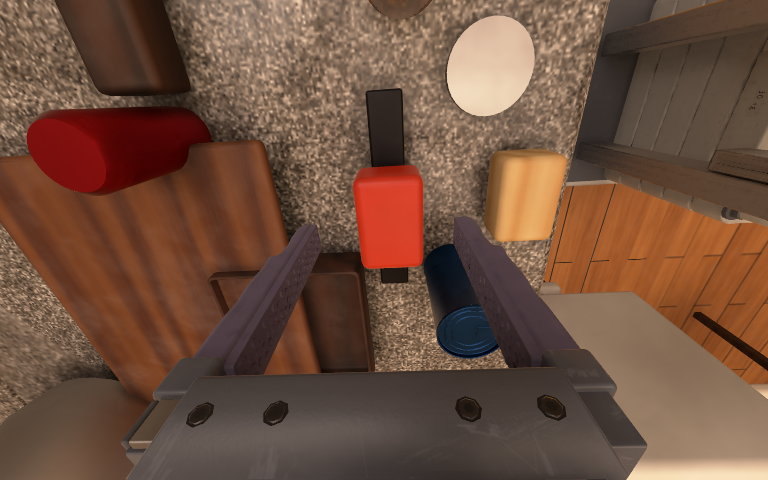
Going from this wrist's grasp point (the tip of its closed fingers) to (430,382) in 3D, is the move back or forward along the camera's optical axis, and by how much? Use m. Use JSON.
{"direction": "back", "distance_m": 0.111}

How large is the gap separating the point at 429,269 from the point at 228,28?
0.317 meters

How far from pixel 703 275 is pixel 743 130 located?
1292 mm

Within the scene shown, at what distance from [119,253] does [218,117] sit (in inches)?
7.89

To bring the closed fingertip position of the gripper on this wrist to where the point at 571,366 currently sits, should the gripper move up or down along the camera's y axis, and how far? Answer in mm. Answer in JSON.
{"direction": "down", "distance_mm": 35}

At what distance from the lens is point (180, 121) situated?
0.264m

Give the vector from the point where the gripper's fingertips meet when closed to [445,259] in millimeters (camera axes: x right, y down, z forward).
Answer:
(71, 27, 158)

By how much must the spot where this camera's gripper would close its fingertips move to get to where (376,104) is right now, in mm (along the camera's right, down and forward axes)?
(-8, -124, 93)

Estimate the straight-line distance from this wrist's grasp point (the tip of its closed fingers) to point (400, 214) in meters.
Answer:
0.074

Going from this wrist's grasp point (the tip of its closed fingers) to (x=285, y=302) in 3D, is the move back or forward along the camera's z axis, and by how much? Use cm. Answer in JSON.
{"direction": "back", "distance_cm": 5.5}

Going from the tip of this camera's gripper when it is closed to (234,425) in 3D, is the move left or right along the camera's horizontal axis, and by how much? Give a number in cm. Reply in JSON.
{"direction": "left", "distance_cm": 2.9}

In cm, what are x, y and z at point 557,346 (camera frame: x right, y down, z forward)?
(4.7, 2.9, 7.5)

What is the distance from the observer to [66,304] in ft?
1.185

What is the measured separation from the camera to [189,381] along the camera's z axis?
7.0 cm

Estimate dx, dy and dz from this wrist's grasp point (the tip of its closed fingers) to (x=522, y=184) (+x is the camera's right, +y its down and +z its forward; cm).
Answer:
(13.2, -4.9, 9.9)

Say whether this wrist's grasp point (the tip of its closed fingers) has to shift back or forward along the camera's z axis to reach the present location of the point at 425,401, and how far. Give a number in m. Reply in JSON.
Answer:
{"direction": "back", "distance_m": 0.114}

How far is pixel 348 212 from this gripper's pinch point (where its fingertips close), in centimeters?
17.7

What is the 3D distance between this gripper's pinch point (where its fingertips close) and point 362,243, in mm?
88

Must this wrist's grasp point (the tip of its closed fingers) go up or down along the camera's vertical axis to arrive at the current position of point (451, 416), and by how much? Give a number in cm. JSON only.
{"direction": "down", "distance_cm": 3.7}

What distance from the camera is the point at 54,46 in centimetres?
26.6
